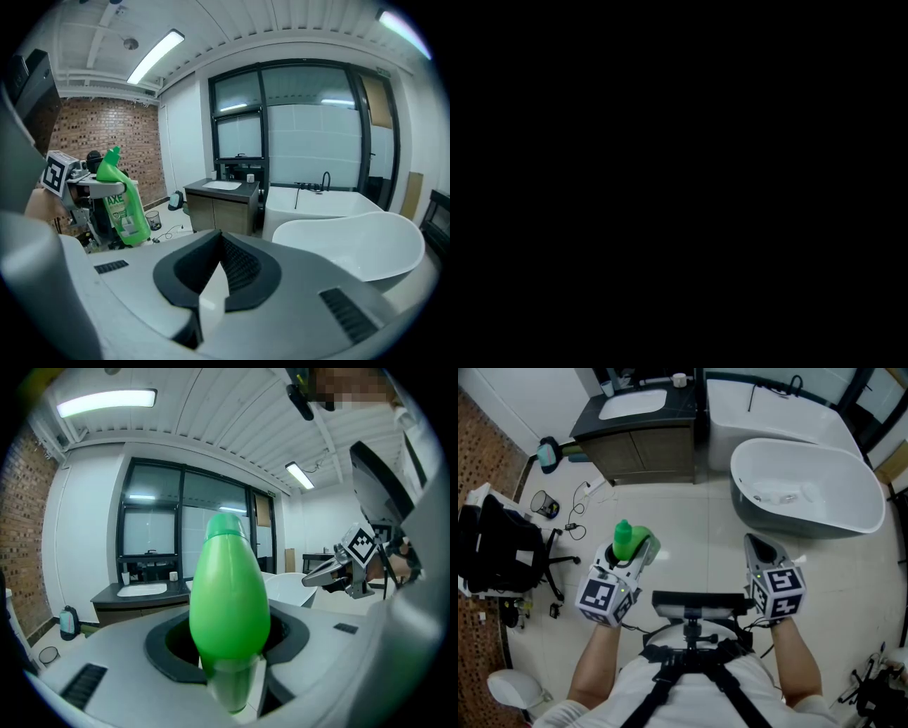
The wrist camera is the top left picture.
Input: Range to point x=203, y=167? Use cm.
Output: 176.6
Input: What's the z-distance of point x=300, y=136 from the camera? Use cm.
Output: 129.1
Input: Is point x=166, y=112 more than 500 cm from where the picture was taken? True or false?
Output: false
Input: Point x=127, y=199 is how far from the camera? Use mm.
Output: 187
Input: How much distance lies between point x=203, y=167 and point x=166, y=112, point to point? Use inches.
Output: 62.0
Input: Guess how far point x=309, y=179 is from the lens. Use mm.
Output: 1365
